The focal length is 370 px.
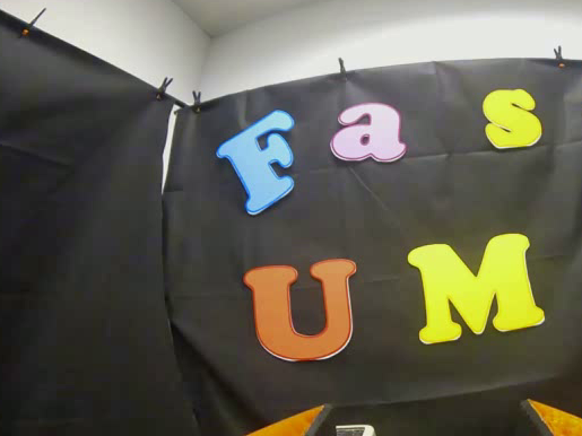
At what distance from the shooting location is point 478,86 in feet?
2.988

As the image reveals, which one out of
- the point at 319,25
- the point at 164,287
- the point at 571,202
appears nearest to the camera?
the point at 571,202

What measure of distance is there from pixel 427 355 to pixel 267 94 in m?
0.995

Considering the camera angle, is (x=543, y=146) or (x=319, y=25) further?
(x=319, y=25)

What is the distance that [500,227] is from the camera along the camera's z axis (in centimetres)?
79.1

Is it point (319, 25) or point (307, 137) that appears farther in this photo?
point (319, 25)

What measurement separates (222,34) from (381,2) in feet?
3.355

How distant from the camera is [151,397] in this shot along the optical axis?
805mm

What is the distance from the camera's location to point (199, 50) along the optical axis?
203.6cm

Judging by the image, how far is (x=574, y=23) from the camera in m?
1.096

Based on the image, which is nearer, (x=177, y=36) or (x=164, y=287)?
(x=164, y=287)

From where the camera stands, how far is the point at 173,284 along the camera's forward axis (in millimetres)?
1026

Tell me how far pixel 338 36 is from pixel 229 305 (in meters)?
1.554

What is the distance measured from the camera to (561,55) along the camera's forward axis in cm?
84.9

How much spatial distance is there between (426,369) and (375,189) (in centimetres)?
53.6

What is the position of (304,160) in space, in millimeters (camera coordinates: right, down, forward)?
(32, -181, 1019)

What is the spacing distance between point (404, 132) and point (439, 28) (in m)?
0.953

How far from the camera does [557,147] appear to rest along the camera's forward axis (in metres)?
0.784

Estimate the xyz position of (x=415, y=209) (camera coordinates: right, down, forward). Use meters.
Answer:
(0.312, -0.027, 0.875)

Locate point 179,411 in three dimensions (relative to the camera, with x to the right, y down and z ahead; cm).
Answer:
(-36.8, 56.4, 84.5)

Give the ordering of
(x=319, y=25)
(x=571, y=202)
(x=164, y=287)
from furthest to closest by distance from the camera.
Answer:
(x=319, y=25) → (x=164, y=287) → (x=571, y=202)

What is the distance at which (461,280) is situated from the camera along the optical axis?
78.1 cm

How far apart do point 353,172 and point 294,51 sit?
120.0cm
